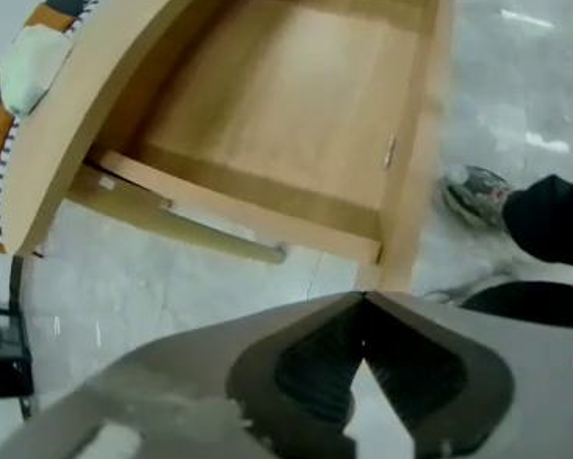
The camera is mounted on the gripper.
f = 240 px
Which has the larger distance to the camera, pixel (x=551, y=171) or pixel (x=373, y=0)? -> pixel (x=551, y=171)
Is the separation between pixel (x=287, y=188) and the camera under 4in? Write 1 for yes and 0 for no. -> 0
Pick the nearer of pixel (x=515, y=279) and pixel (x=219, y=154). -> pixel (x=219, y=154)
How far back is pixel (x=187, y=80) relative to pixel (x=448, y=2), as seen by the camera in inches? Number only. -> 5.2
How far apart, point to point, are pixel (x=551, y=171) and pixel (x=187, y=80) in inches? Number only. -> 28.3
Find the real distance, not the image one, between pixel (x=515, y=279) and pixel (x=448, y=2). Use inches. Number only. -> 20.1
